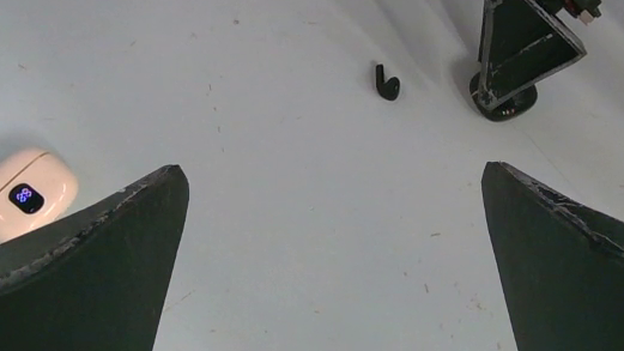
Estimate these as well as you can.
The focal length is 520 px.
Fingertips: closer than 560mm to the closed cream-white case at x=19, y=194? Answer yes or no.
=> Yes
